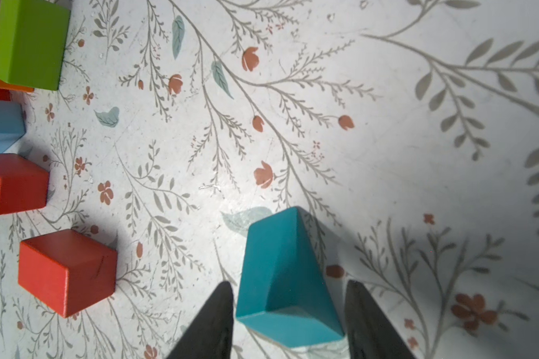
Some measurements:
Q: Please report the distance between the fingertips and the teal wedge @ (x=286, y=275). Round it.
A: 1 cm
